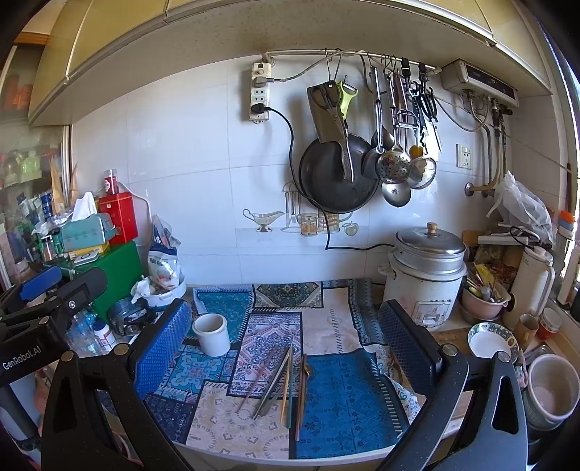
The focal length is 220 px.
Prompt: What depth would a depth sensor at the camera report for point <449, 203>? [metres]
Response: 0.638 meters

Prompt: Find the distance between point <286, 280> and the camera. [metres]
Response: 0.780 meters

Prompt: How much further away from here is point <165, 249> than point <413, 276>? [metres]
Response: 0.147 meters

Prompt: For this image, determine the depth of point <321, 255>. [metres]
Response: 0.740 meters

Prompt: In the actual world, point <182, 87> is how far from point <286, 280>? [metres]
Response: 0.783 meters

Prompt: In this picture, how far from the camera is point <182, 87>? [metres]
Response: 0.581 meters

